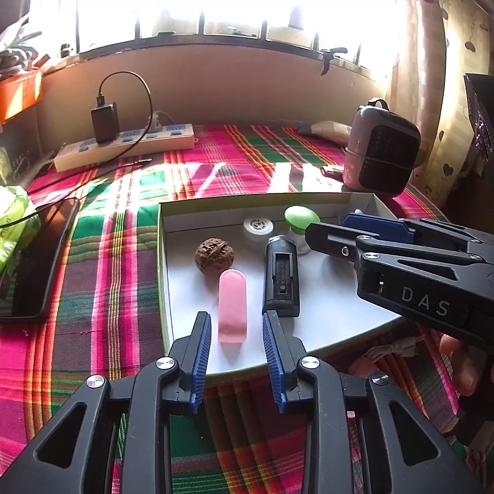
Input: Placing a thin print of this photo face down on a lightbox and looking down through the paper, which side would the power strip located at (171, 138) appear on: right or left?
Output: Right
Input: Is the power strip located at (171, 138) lost if only the left half of the frame is kept?
Output: No
